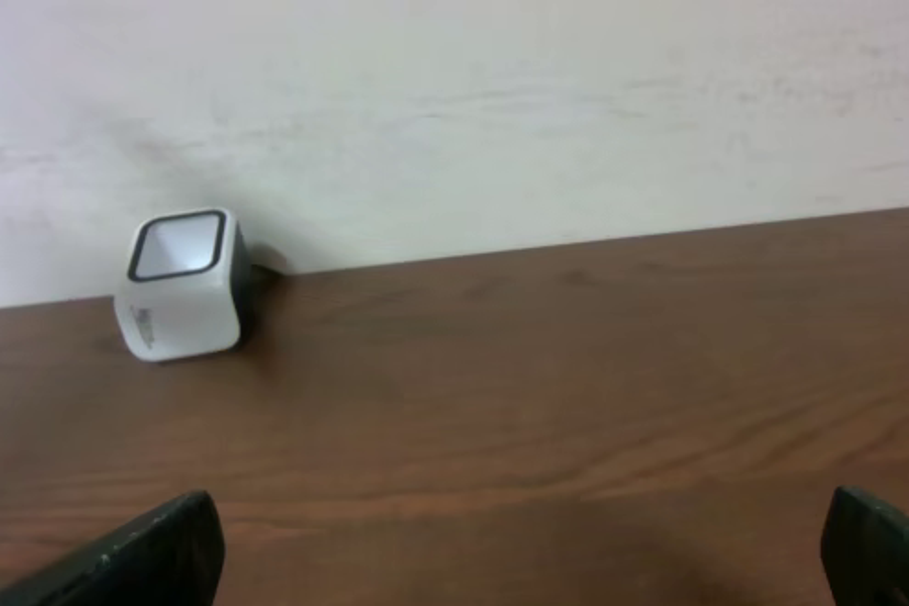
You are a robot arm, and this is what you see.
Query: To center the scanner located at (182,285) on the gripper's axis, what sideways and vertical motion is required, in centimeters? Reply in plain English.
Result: The in-plane displacement from the gripper axis to the scanner located at (182,285) amounts to 25.5 centimeters to the left and 8.6 centimeters down.
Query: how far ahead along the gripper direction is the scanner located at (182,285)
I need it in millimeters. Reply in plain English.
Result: Projected onto the approach axis, the distance from the fingertips to the scanner located at (182,285) comes to 348 millimeters.
